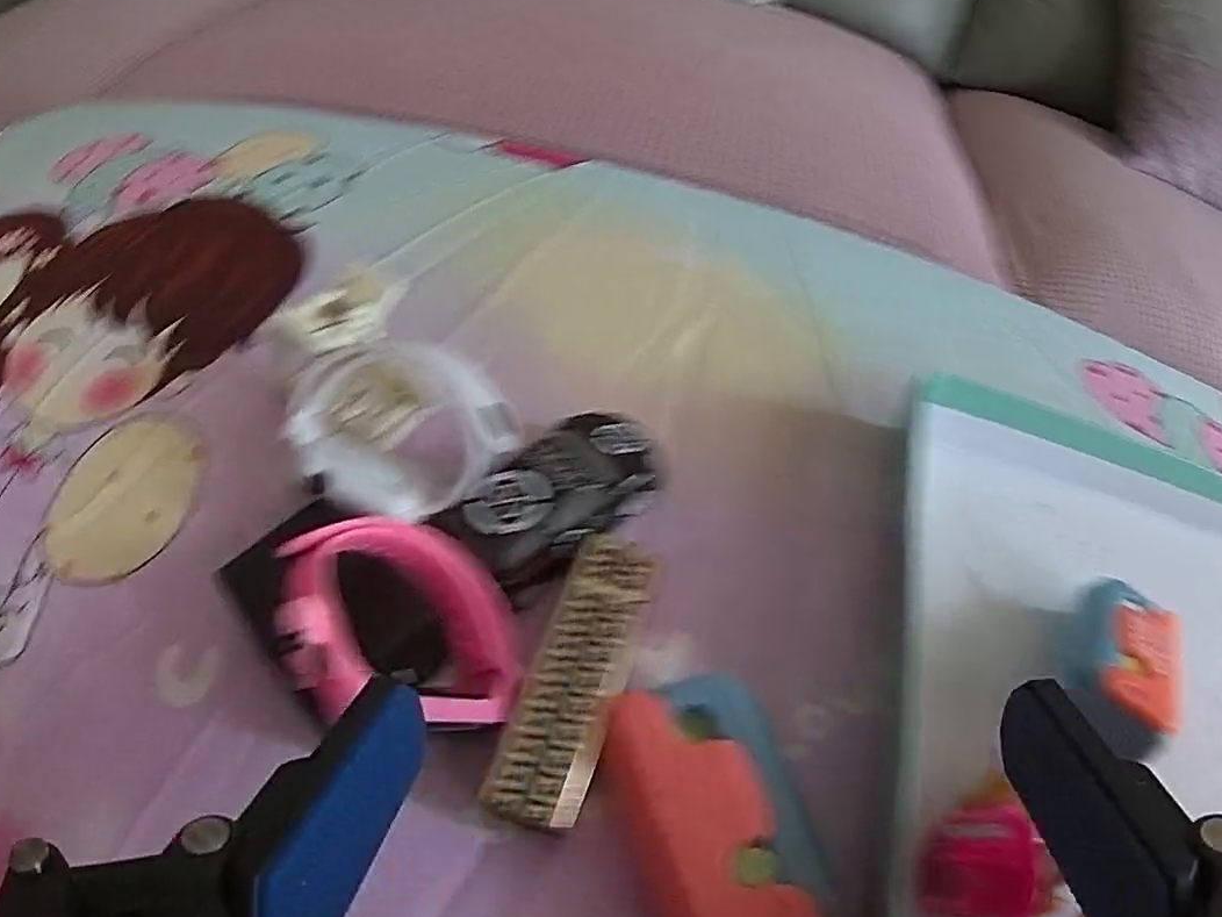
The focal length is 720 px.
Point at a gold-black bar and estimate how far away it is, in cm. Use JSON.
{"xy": [579, 686], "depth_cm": 16.8}
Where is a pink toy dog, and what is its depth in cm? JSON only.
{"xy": [979, 860], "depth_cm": 13.3}
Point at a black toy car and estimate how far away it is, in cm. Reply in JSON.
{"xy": [561, 482], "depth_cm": 18.6}
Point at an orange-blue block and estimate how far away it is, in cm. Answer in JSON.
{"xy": [712, 802], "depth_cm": 15.1}
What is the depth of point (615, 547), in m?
0.19
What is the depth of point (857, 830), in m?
0.17
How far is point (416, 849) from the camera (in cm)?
14.3
